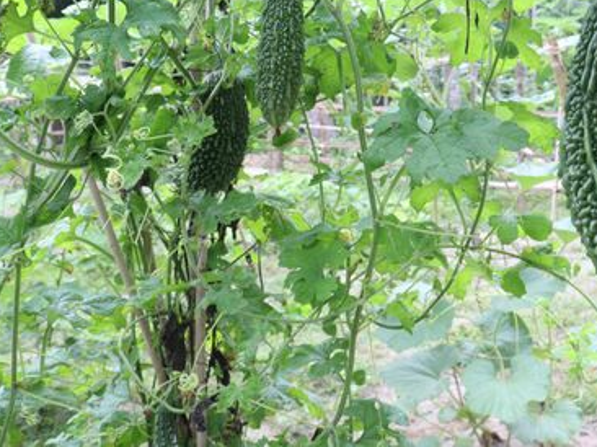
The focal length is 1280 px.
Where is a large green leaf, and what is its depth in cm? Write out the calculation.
Location: (439, 139)
Endpoints: (374, 139), (526, 139)
Apparent size = 526 - 374 = 152 px
True size ≈ 13.1 cm
Depth = focal length × true size / apparent size = 1280 × 13.1 / 152 = 110.3 cm
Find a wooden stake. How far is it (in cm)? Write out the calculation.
Location: (126, 278)
Endpoints: (88, 175), (163, 382)
Apparent size = √((163 - 88)² + (382 - 175)²) = 220 px
True size ≈ 22.3 cm
Depth = focal length × true size / apparent size = 1280 × 22.3 / 220 = 129.7 cm
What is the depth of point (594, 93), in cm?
102.7
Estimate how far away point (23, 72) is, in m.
1.28
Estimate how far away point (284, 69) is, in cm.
112.6
